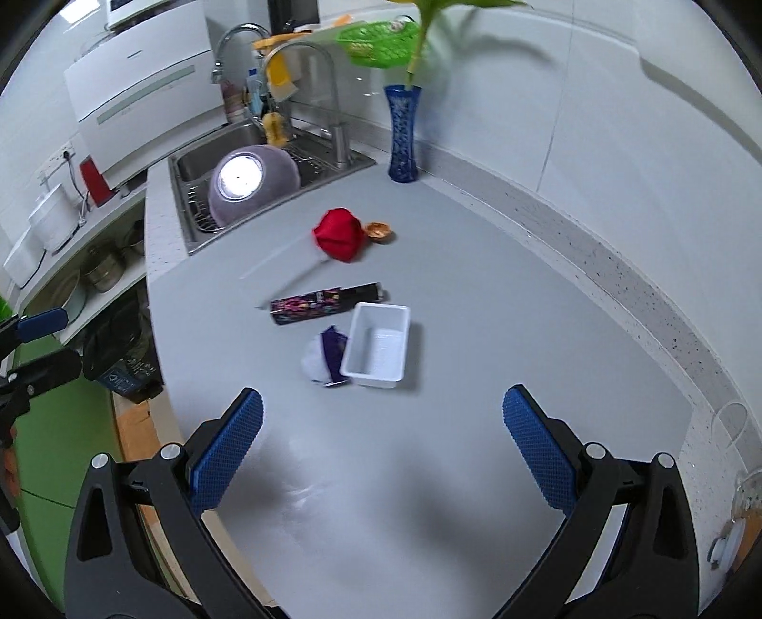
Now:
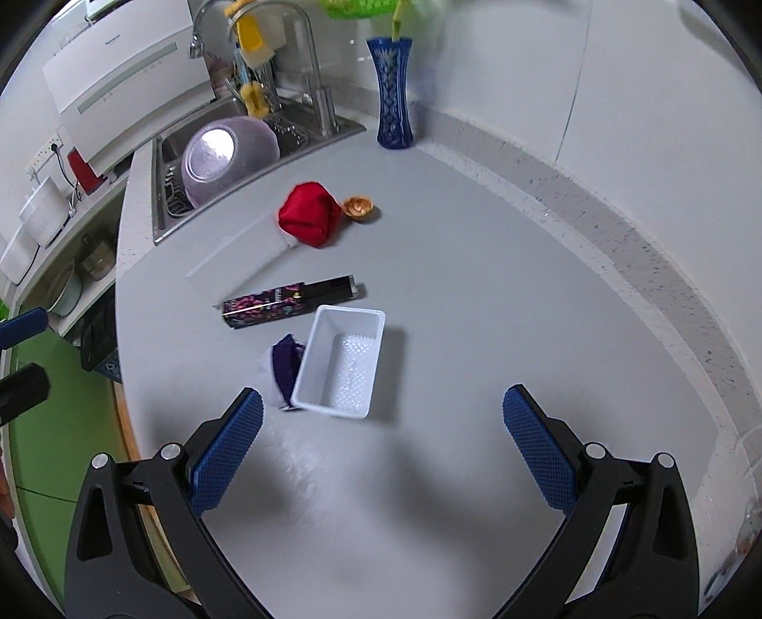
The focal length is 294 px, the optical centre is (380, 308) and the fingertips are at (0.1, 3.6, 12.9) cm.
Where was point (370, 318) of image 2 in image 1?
[398, 312]
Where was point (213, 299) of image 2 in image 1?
[256, 301]
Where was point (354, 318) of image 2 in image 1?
[385, 313]
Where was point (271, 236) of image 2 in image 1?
[308, 251]
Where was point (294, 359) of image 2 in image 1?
[337, 344]
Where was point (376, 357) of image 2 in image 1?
[405, 340]
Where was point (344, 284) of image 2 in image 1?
[372, 289]
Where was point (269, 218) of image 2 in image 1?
[309, 235]
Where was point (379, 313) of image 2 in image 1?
[405, 308]
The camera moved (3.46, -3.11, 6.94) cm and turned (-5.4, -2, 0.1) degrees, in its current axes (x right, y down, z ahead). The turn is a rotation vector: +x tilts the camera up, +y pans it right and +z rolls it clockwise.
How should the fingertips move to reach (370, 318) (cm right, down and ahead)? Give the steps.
In image 1: (398, 312)
Lens distortion: small
Corrected for the turn = (398, 312) rotated by (5.4, 2, -0.1) degrees = (408, 284)
Shift in x = 408 - 370 = 38 px
Pixels from centre = 408 - 380 = 28 px
Depth = (focal length * move right - pixels from centre * move ahead) / shift = (294 * 3.46 - 28 * 6.94) / 38 = (1017.24 - 194.32) / 38 = 822.92 / 38 = 21.7 cm
Right of the camera = (x - centre x) * depth / focal length = (370 - 380) * 21.7 / 294 = -0.7 cm
Down from the camera = (y - centre y) * depth / focal length = (318 - 308) * 21.7 / 294 = 0.7 cm
Offset = (right, down, depth) - fingertips = (-0.7, 0.7, 21.7) - (0.1, 3.6, 12.9) = (-0.8, -2.9, 8.8) cm
Between the fingers? no
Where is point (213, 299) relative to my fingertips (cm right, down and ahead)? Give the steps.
In image 1: (256, 301)
Lens distortion: too large to triangulate
Estimated depth: about 26.4 cm
Right of the camera: about -17.1 cm
Down from the camera: about -1.0 cm
Offset = (right, down, depth) - fingertips = (-17.1, -1.0, 26.4) - (0.1, 3.6, 12.9) = (-17.2, -4.6, 13.5) cm
Between the fingers? no
